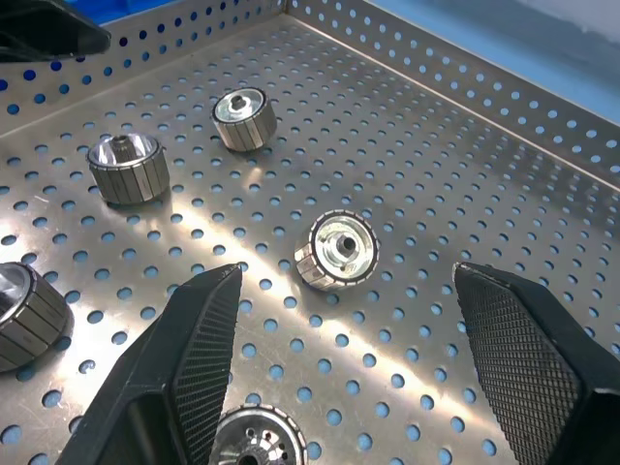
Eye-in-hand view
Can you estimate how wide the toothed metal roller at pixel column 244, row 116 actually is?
0.037 m.
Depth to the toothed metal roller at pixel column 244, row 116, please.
0.243 m.
